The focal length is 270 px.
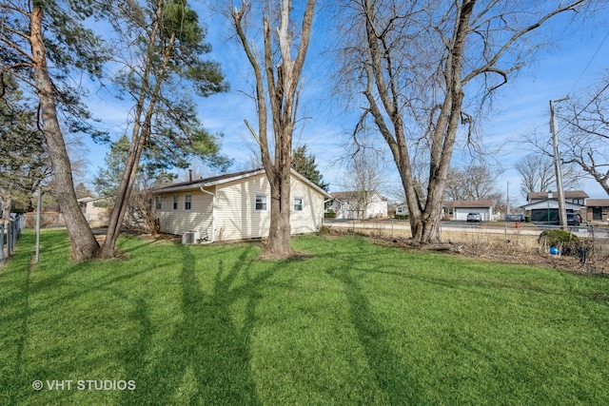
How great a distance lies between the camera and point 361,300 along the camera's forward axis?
4.26 metres

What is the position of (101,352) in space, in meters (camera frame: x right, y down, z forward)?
(-2.04, 1.50, 2.73)

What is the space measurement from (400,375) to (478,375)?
701 millimetres

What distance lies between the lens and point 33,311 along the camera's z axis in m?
3.79

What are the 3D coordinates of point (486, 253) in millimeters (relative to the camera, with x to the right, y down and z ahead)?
(5737, 1588, 8562)

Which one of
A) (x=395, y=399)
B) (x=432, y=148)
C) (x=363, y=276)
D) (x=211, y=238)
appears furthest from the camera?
(x=211, y=238)

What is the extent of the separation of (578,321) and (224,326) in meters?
4.62

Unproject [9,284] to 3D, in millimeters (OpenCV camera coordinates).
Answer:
(-5508, 1526, 5070)

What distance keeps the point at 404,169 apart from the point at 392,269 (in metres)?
4.89

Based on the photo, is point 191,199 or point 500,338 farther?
point 191,199

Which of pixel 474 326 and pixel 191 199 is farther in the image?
pixel 191 199

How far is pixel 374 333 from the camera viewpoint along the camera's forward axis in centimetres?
318

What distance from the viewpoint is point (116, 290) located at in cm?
475

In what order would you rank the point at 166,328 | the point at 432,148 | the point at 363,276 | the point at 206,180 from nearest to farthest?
the point at 166,328 → the point at 363,276 → the point at 432,148 → the point at 206,180

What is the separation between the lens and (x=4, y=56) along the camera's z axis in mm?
6922

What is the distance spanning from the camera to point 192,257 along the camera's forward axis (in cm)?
790

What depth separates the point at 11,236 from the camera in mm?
8852

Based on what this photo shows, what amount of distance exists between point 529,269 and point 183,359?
7.68 meters

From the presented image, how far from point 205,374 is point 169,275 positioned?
3.94 metres

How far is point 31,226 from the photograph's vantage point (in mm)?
20297

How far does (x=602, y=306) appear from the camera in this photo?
417 centimetres

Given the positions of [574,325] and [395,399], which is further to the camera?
[574,325]

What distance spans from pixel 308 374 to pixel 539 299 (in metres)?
4.27
